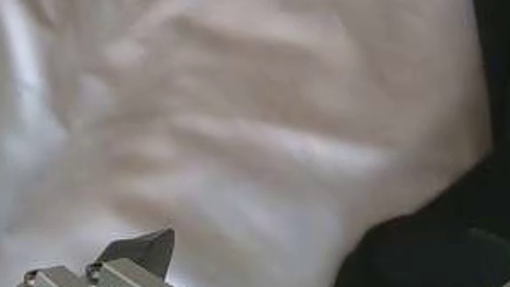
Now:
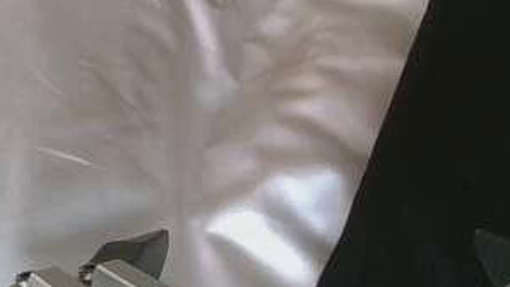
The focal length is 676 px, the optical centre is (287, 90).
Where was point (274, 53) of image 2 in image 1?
[122, 93]
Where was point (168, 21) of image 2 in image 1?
out of view
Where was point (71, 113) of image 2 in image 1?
out of view
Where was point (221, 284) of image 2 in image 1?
out of view
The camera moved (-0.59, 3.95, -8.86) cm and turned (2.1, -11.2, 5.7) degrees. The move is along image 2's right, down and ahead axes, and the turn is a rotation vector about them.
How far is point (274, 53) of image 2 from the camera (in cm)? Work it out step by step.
Match in image 1: (122, 93)
Lens distortion: small
Corrected for the turn = (122, 93) rotated by (-2.1, 11.2, -5.7) degrees = (259, 127)
Shift in y = 127 - 53 = 74 px
Pixels from centre = 127 - 90 = 37 px
Depth = (focal length * move down - pixels from centre * move ahead) / shift = (676 * 3.95 - 37 * (-8.86)) / 74 = (2670.2 - (-327.82)) / 74 = 2998.02 / 74 = 40.5 cm
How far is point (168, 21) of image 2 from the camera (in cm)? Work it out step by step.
Match in image 1: out of view, so can't triangulate
Estimated depth ≈ 36.3 cm
